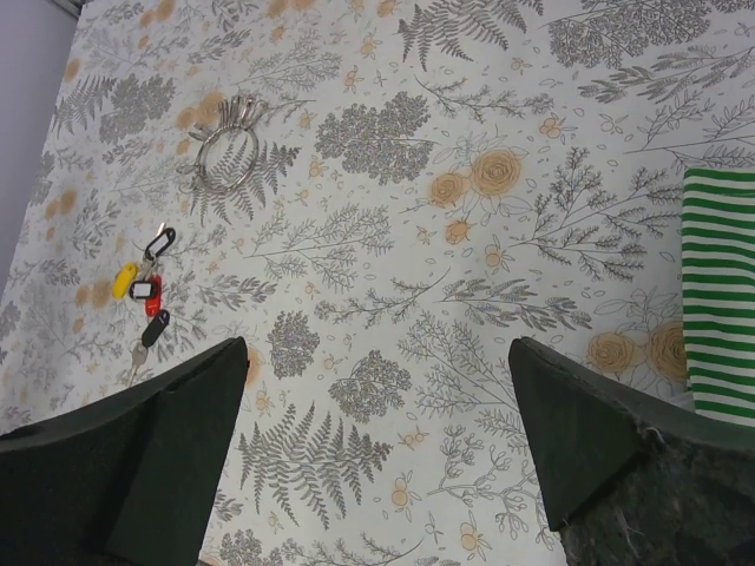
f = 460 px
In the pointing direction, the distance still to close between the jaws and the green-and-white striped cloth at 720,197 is 14.0 cm.
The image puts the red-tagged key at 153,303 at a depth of 51.7 cm.
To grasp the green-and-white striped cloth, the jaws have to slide right.
